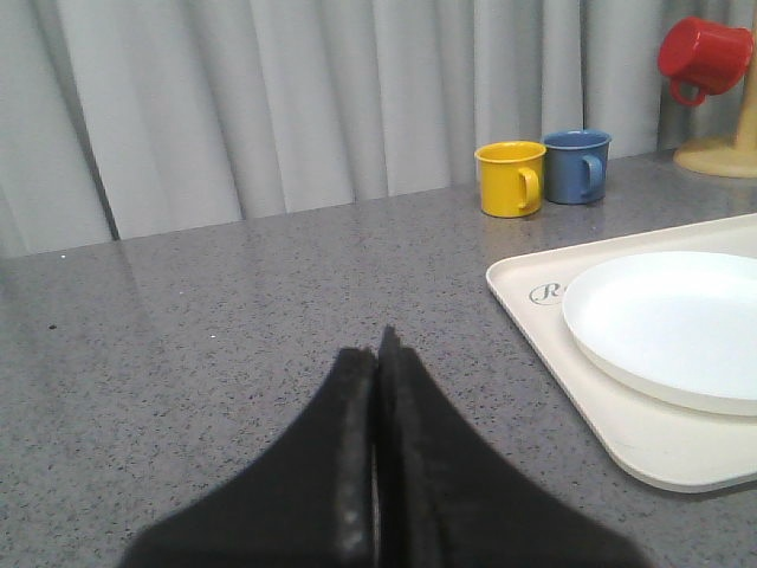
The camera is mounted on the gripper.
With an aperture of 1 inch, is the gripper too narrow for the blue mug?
yep

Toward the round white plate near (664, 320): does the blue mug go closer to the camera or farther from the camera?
closer

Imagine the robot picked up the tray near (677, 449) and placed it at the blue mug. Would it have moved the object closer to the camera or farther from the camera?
farther

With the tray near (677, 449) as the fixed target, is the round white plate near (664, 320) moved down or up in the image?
down

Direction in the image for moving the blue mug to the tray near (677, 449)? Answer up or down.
down

